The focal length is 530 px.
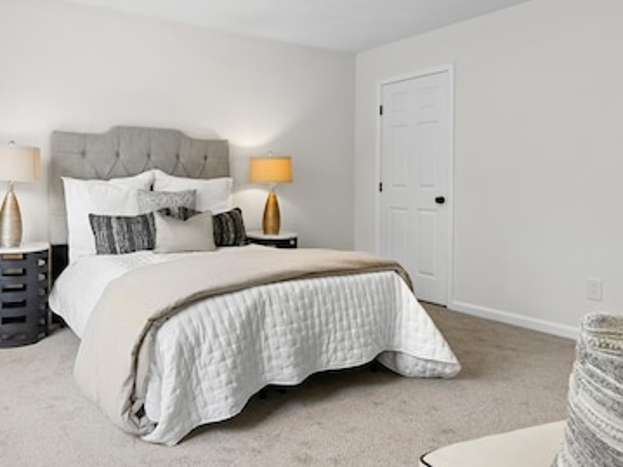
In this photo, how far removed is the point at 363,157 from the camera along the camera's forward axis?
5484 millimetres

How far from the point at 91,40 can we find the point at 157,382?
9.35ft

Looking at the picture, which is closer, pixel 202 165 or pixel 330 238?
pixel 202 165

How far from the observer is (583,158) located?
12.9ft

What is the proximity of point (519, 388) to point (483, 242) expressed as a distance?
1734 millimetres

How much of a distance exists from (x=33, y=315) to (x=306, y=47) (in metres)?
3.44

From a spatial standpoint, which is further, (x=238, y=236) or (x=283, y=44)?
(x=283, y=44)

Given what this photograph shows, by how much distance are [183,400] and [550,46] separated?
11.5ft

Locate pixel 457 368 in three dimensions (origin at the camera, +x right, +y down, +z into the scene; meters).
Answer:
(0.73, 0.70, 2.98)

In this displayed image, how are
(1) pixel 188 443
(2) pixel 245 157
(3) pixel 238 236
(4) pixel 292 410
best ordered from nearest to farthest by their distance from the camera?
(1) pixel 188 443, (4) pixel 292 410, (3) pixel 238 236, (2) pixel 245 157

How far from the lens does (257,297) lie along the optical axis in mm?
2443

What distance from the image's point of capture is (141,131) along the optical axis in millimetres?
3975

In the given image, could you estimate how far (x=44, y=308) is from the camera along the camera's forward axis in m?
3.29

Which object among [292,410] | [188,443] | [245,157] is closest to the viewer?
[188,443]

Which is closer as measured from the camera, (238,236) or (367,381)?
(367,381)

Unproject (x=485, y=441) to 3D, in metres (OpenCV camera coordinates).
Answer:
(0.39, 0.48, 1.35)

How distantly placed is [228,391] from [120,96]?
8.85ft

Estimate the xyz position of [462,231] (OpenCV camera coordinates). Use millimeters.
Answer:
(1210, -25, 4667)

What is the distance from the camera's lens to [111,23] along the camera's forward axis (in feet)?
12.7

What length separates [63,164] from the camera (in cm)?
363

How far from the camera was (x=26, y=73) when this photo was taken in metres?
3.50

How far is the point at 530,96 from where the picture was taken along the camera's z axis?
4160 mm

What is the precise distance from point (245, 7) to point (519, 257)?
279cm
